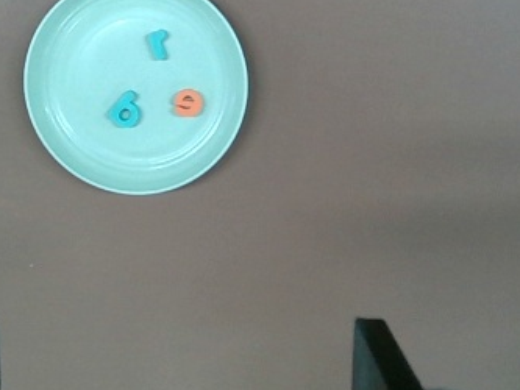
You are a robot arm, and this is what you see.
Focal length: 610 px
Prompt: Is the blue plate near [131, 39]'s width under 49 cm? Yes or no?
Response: yes

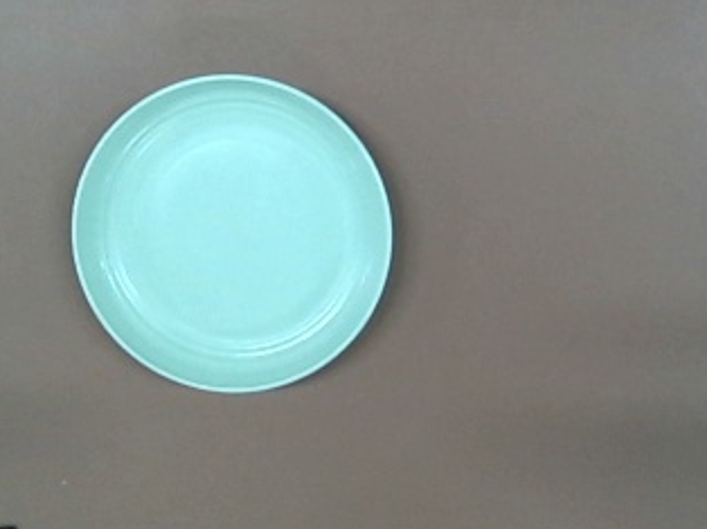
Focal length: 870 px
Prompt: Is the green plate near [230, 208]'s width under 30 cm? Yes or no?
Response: yes

